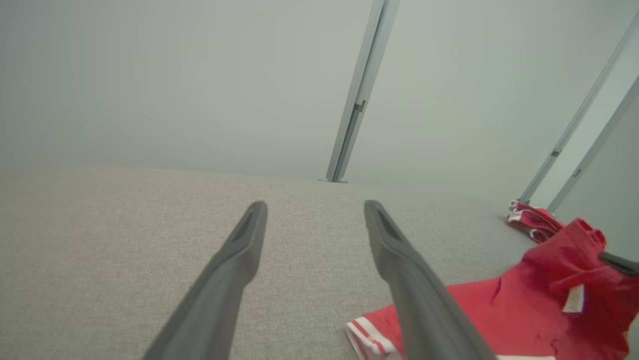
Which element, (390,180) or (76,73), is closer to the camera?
(76,73)

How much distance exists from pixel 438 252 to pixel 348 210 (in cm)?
14.2

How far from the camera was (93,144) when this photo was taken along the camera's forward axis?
587 millimetres

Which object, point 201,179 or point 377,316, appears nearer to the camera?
point 377,316

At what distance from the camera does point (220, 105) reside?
631mm

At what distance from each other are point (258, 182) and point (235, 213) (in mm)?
109

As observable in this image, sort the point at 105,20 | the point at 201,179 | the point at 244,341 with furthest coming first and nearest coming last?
the point at 105,20
the point at 201,179
the point at 244,341

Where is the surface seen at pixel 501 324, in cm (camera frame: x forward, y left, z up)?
(23.9, -18.5, -15.0)

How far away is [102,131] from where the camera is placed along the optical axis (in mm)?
580

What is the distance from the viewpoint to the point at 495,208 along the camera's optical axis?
58.8cm

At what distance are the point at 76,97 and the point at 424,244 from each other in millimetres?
770

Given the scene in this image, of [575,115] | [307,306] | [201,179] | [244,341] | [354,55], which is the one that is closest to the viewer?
[244,341]

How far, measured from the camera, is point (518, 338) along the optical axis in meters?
0.224

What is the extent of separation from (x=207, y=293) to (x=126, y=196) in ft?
1.099

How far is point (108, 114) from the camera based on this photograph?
568 mm

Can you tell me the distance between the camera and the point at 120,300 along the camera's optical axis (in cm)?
19.4

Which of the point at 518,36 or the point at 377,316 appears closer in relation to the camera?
the point at 377,316

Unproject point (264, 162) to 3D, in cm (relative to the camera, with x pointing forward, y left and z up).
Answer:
(73.9, 15.6, 3.8)

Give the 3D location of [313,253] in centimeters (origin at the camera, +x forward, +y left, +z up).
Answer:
(28.8, 0.4, -9.1)

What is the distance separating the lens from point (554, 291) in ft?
0.941

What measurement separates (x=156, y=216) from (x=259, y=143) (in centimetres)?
43.9

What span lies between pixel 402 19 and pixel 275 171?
56.1cm

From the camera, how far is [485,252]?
37.9cm
